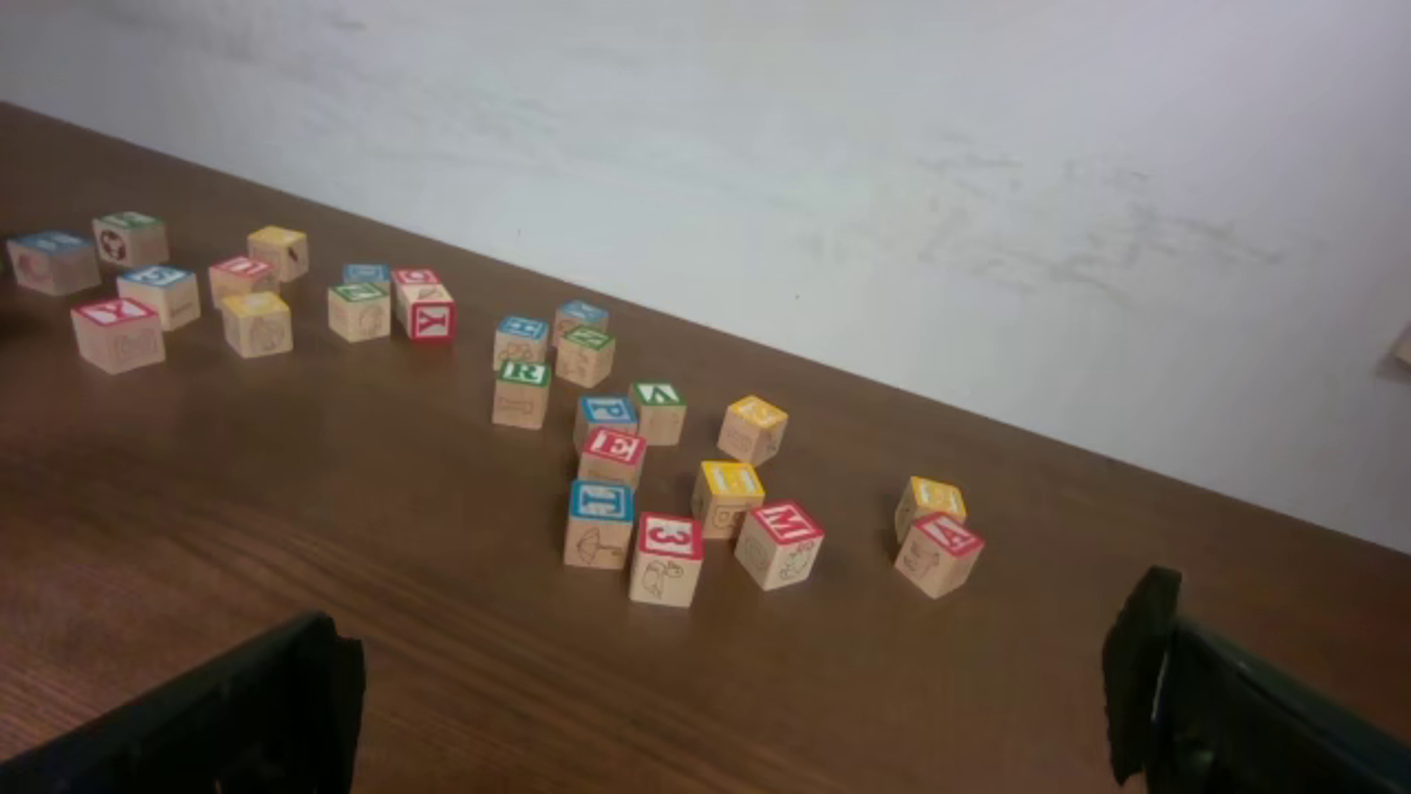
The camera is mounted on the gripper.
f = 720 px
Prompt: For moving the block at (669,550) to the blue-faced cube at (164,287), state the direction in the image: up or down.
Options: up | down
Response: up

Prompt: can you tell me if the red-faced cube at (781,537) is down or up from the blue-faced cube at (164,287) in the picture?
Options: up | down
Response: down

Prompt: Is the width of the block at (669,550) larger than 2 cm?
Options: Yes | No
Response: Yes

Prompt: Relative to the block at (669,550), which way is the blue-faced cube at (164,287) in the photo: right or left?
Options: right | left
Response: left

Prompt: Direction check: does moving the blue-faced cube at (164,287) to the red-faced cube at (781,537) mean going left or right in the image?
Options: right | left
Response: right

